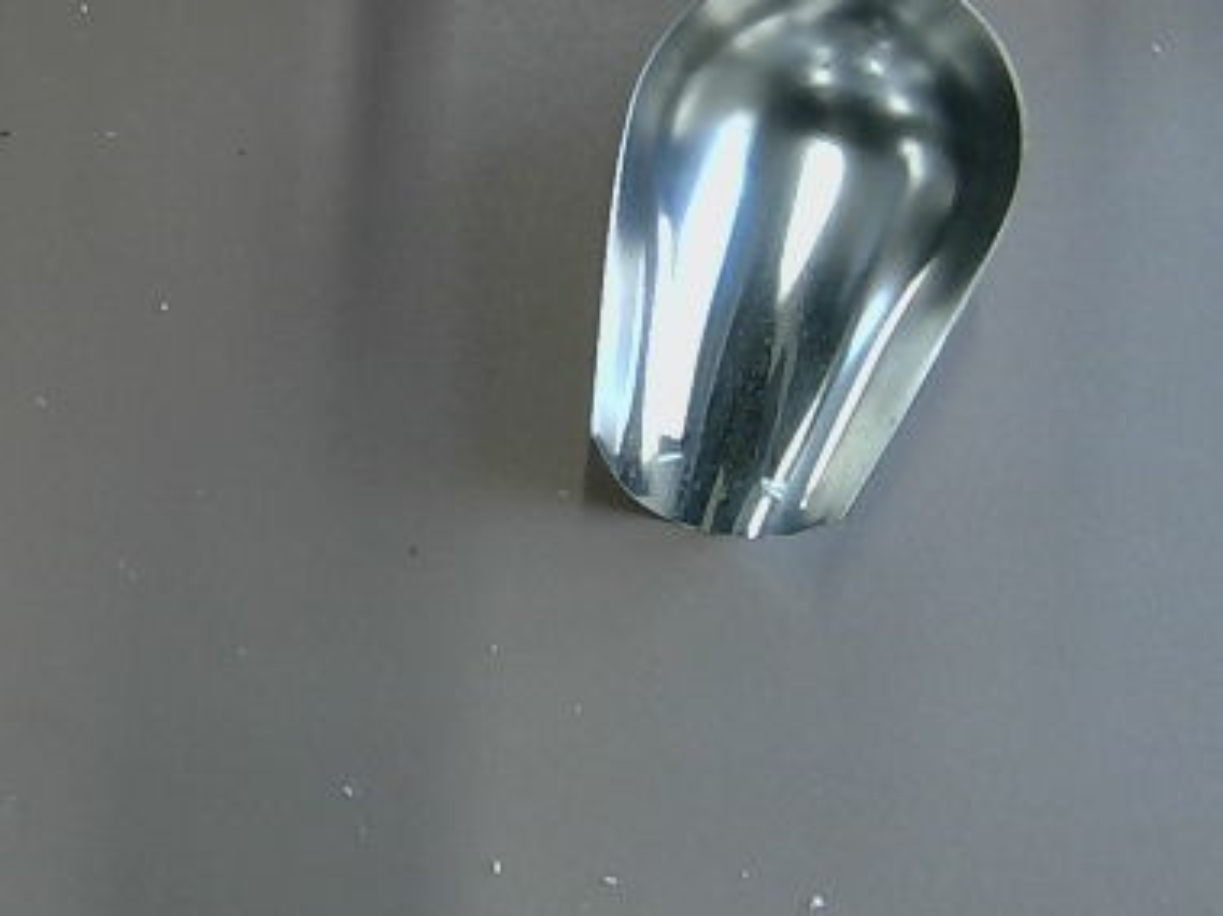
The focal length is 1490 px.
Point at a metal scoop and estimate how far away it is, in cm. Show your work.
Position in the image: (824, 120)
Opposite edges: (701, 3), (1018, 155)
Size in pixels = sqrt((1018 - 701)**2 + (155 - 3)**2) = 352 px
Actual size ~ 8.6 cm
Distance from the camera = focal length * actual size / size in pixels = 1490 * 8.6 / 352 = 36.4 cm
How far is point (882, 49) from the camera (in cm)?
37.6
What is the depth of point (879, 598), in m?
0.388
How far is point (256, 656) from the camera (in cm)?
39.7
